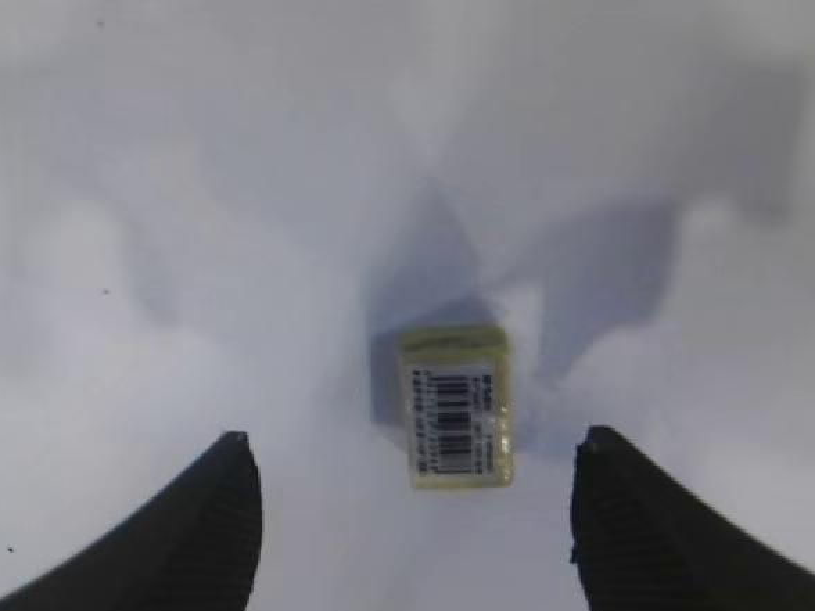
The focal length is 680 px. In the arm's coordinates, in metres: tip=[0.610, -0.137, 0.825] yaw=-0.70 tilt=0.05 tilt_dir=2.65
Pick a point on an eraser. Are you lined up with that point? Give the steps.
Eraser: pixel (455, 405)
Going straight down, the gripper lands at: (414, 398)
Error right in the picture ≈ 0.008 m
Error up in the picture ≈ -0.001 m
Picture right, in the arm's axes = (cos(yaw), sin(yaw)) = (cos(-0.70), sin(-0.70)) = (0.765, -0.644)
Picture up, in the arm's axes = (-sin(yaw), cos(yaw)) = (0.644, 0.765)
Move = error right × picture right + error up × picture up = 0.008 × (0.765, -0.644) + (-0.001) × (0.644, 0.765) = (0.005, -0.006) m
Goal = tip + move = (0.610, -0.137) + (0.005, -0.006) = (0.615, -0.143) m
Length of the move = √(0.005² + (-0.006)²) = 0.008 m
Lined up (within 0.02 m)? 0.008 < 0.02, so yes
